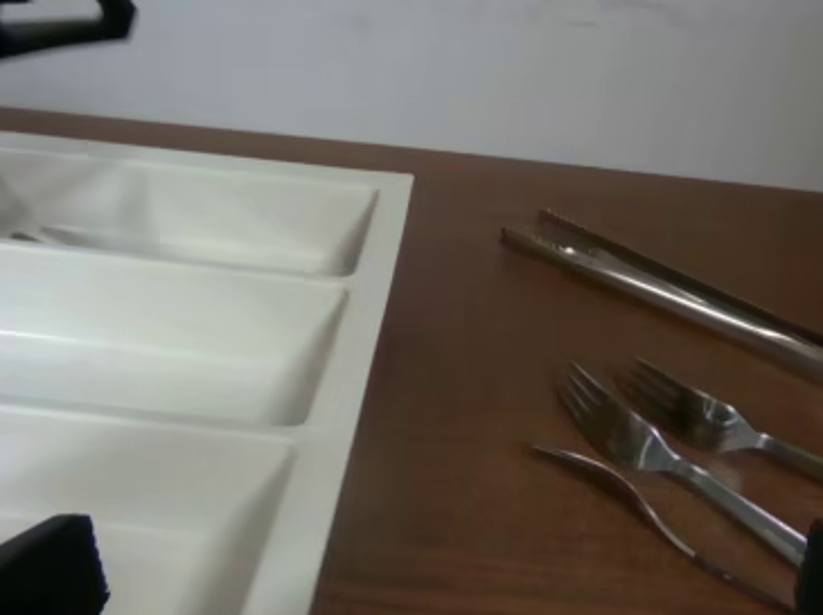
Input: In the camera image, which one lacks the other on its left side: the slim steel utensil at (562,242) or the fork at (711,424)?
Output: The slim steel utensil
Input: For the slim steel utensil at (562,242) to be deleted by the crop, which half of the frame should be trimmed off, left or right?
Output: Right
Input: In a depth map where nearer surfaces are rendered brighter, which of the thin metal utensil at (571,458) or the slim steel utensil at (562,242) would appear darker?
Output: The slim steel utensil
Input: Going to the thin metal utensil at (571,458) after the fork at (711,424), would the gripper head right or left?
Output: Left
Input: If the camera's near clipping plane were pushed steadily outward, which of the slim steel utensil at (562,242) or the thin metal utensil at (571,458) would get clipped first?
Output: The thin metal utensil
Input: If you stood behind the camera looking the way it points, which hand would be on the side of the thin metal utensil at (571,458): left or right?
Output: Right
